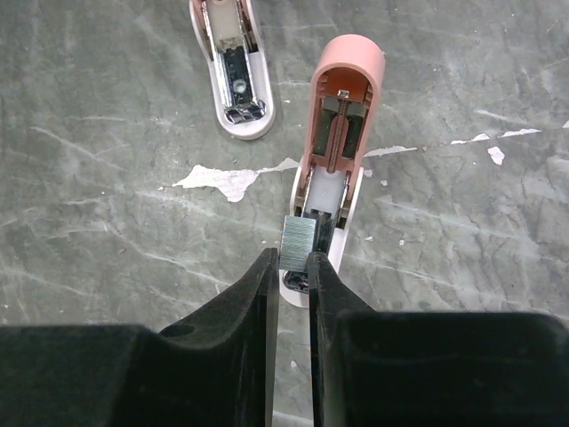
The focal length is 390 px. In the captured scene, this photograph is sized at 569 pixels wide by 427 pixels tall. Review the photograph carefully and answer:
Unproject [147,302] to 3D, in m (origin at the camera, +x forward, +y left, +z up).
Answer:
(0.190, 0.066, -0.043)

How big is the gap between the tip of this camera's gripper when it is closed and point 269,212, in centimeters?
4.2

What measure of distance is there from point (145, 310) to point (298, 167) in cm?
10.1

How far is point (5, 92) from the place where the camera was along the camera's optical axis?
0.676ft

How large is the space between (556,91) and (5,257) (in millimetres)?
279

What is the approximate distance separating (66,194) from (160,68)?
0.256 feet

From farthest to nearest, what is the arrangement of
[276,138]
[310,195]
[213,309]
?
[276,138], [310,195], [213,309]

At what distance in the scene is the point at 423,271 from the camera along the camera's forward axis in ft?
0.571

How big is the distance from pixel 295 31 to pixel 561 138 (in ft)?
0.446

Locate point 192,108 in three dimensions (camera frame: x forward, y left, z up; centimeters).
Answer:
(19.3, 4.5, 5.1)

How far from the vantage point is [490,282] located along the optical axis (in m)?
0.170

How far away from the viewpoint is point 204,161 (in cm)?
19.0

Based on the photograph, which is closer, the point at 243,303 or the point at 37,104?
the point at 243,303

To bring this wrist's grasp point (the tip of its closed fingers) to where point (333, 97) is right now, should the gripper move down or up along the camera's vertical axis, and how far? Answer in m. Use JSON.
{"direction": "up", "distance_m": 0.056}

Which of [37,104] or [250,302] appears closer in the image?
[250,302]

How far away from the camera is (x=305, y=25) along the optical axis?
0.617ft

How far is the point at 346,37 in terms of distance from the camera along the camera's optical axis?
0.118 metres

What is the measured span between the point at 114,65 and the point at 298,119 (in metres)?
0.098

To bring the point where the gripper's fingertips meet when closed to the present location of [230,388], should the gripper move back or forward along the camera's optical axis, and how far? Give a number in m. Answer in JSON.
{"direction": "back", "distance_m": 0.093}

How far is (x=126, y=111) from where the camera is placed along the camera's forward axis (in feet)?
0.646

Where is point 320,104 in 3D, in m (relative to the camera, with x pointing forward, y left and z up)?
(0.130, -0.012, 0.037)

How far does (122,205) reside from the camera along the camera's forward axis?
19.4 centimetres

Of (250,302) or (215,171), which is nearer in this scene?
(250,302)

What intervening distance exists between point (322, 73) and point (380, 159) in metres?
0.072

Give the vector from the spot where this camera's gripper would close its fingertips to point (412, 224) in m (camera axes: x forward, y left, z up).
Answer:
(0.027, -0.055, 0.013)

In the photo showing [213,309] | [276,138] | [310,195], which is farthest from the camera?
[276,138]

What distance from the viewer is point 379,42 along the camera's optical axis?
183 mm
